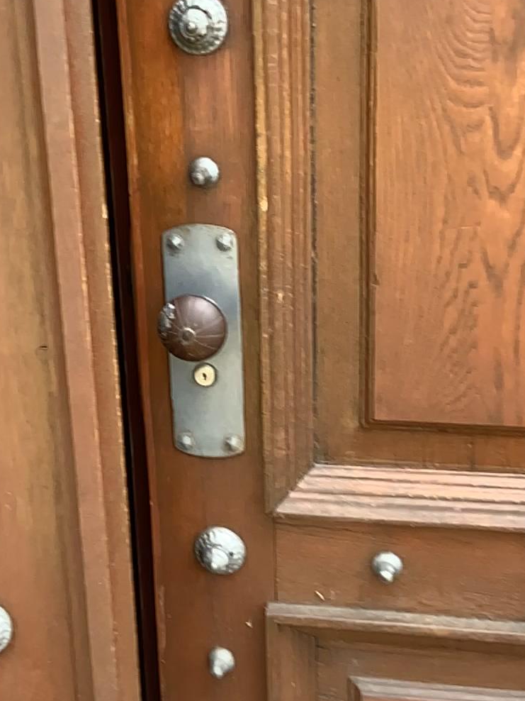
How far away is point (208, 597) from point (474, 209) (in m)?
0.56

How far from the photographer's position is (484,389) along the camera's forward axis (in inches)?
48.5

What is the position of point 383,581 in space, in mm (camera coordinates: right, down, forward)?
(141, 267, 1324)

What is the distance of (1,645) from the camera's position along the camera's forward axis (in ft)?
3.97

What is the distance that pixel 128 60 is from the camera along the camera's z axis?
3.81ft

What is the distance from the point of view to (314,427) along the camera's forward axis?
1.29 meters

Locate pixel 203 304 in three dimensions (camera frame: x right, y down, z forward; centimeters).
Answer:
(-6, -5, 122)

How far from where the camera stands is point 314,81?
3.80ft

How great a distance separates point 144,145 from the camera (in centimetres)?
119

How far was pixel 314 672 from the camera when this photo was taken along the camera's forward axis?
4.59ft

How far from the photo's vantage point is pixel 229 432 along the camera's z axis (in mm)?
1281

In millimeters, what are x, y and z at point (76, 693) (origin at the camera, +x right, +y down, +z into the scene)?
(-201, 368, 1224)

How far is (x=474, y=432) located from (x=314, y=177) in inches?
13.3

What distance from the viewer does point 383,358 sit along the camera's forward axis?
124cm
